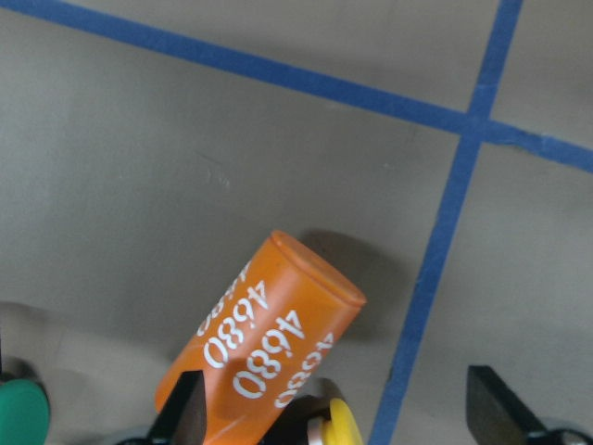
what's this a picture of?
it's a close view from a gripper of an orange object with white numbers on a grey surface with blue lines, with bits of green and yellow things near the bottom.

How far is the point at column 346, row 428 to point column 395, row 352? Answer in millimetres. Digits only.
41

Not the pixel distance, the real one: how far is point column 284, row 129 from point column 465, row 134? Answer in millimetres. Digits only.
80

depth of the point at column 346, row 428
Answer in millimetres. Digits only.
177

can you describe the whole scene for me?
an orange battery-like object printed with rows of white numbers lies on a grey surface marked with crossing blue lines. dark gripper fingers poke in along the bottom edge, with a small yellow piece between them. part of a rounded green thing shows at the lower left.

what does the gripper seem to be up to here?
it looks like it's going to pick up the orange object with numbers on it, though the photo alone doesn't make that certain.

